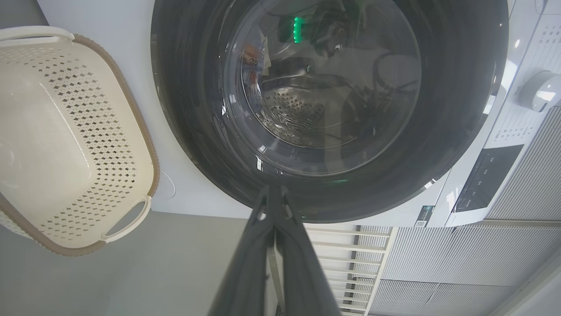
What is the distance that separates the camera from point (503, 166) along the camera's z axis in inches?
13.40

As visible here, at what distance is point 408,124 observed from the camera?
31.2cm

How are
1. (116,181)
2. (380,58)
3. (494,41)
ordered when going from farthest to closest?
(116,181) > (380,58) > (494,41)

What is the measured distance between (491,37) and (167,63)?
39.5cm

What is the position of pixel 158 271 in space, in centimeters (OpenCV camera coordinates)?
(-34.3, 33.1, 59.1)

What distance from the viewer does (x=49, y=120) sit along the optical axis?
0.355 meters

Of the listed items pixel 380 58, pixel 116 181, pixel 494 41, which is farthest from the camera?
pixel 116 181

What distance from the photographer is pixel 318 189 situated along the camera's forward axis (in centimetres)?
38.5

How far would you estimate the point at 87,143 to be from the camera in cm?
40.4

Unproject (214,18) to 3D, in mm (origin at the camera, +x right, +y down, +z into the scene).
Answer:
(-84, -170, 267)

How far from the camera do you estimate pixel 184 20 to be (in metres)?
0.265

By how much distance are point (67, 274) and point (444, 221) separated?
72.1 centimetres

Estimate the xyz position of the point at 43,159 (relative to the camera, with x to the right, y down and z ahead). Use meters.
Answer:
(-0.407, 0.010, 0.346)

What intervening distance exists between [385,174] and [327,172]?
93 millimetres

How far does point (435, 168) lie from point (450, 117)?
79 millimetres

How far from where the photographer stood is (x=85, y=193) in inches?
16.03

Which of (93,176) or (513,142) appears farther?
(93,176)

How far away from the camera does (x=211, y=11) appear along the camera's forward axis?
0.259 metres

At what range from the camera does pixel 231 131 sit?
36.6 centimetres

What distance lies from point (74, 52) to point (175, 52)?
15.1 cm

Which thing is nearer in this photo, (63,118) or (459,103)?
(459,103)

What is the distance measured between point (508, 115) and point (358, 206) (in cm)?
25.3

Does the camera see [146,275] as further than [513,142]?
Yes
